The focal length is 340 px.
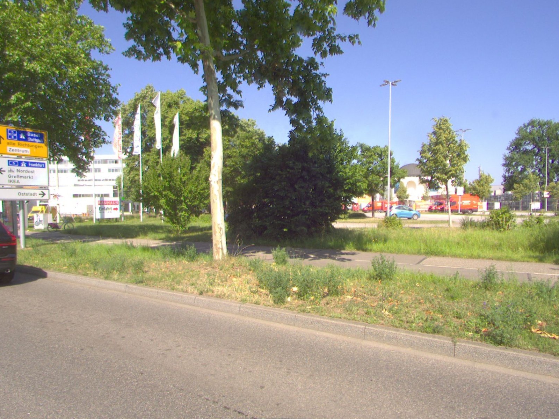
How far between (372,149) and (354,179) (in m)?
22.9

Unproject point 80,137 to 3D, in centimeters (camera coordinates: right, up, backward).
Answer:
(-924, 321, -1590)

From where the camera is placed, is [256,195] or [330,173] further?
[256,195]

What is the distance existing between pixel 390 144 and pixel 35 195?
27849mm

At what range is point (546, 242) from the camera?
34.9 feet

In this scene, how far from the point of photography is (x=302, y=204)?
575 inches

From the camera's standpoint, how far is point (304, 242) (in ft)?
47.8

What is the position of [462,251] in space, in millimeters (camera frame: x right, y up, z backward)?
(5865, -1309, -10997)

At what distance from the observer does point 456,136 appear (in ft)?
62.9

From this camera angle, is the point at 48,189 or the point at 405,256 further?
the point at 48,189

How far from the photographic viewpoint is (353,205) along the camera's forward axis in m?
16.8

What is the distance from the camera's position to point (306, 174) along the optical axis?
46.7 ft

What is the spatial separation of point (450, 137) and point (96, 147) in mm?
18278

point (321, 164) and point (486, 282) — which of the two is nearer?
point (486, 282)

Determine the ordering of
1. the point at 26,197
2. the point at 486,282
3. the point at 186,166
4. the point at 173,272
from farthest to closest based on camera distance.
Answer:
1. the point at 186,166
2. the point at 26,197
3. the point at 173,272
4. the point at 486,282

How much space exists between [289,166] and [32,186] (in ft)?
36.6

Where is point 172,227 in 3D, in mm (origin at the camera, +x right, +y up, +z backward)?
(-8126, -1312, -26023)

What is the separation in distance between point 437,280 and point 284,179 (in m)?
8.17

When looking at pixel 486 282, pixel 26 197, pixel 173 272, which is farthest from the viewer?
pixel 26 197

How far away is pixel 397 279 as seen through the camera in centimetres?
726

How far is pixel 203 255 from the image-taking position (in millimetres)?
11012

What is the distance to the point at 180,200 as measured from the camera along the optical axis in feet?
68.5

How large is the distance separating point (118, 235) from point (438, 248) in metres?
17.8
